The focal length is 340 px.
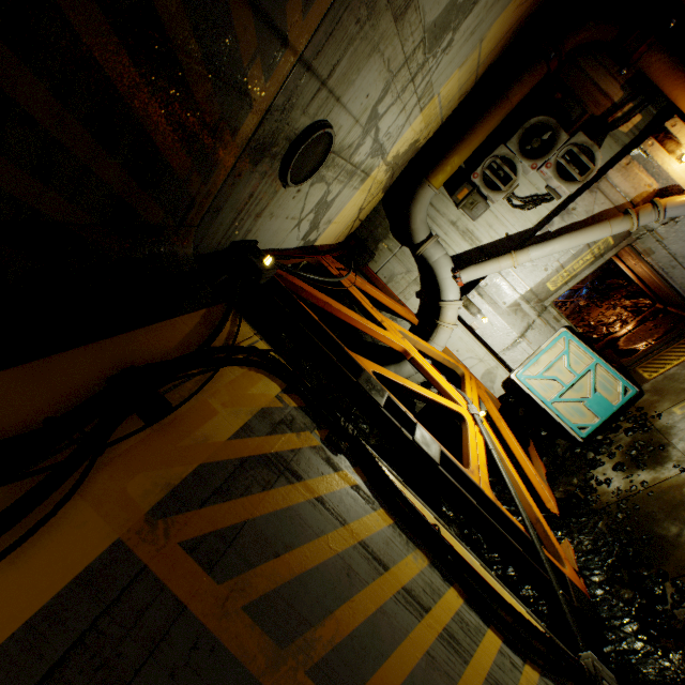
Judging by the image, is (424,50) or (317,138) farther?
(424,50)

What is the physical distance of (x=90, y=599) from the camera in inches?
59.2

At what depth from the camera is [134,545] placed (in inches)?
68.4

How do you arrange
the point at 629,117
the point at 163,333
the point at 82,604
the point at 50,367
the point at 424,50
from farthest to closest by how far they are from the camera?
the point at 629,117 > the point at 424,50 > the point at 163,333 > the point at 50,367 > the point at 82,604

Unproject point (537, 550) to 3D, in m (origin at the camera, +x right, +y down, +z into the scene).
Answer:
(2.65, 2.82, 4.64)

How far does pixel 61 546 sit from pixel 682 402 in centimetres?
913

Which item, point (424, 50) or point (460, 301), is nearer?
point (424, 50)

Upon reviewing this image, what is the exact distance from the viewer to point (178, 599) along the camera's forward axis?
1711 mm

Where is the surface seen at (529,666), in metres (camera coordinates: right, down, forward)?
(1.69, 2.93, 3.10)

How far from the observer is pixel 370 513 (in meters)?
3.02

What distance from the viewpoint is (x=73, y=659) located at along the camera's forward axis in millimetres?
1362

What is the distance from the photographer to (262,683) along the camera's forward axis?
172 cm

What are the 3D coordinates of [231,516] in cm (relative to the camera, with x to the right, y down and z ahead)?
(-70, 110, 217)

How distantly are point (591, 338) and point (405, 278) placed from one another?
6.13m

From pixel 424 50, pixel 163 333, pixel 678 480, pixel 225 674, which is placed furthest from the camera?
pixel 678 480

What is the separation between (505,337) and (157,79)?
26.3ft

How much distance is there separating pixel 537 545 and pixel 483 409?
479 cm

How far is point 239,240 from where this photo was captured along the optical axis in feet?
14.4

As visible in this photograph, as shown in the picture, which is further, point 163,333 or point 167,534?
point 163,333

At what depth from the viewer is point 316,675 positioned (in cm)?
190

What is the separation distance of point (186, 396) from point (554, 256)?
7.93 m

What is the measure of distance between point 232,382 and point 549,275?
7.52 metres

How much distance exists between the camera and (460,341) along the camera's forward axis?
890cm
